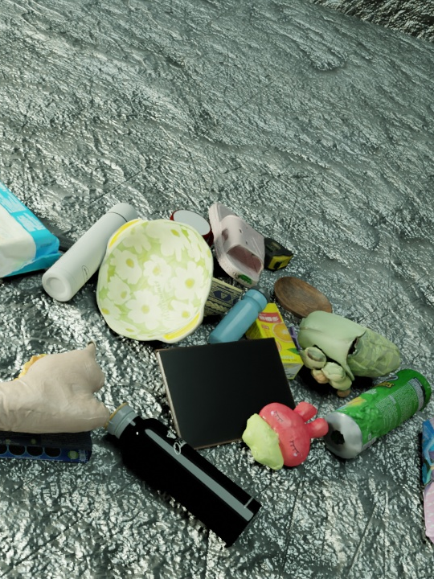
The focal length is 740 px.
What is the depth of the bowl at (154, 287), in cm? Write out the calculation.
Edge pixels: (164, 219), (164, 343)
Physical size across the view ≈ 18.5 cm
Apparent size = 343 − 219 = 124 px
Distance from the camera = focal length × physical size / apparent size = 740 × 18.5 / 124 = 110.4 cm
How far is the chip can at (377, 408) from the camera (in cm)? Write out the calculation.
Edge pixels: (326, 447), (429, 383)
Physical size across the view ≈ 18.5 cm
Apparent size = √((429 − 326)² + (447 − 383)²) = 121 px
Distance from the camera = focal length × physical size / apparent size = 740 × 18.5 / 121 = 113.1 cm
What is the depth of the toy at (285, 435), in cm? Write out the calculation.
Edge pixels: (243, 432), (327, 432)
Physical size across the view ≈ 11.7 cm
Apparent size = 327 − 243 = 84 px
Distance from the camera = focal length × physical size / apparent size = 740 × 11.7 / 84 = 103.1 cm
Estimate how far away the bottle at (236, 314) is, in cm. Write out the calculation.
Edge pixels: (257, 288), (213, 343)
Physical size across the view ≈ 11.0 cm
Apparent size = √((257 − 213)² + (343 − 288)²) = 70 px
Distance from the camera = focal length × physical size / apparent size = 740 × 11.0 / 70 = 116.3 cm
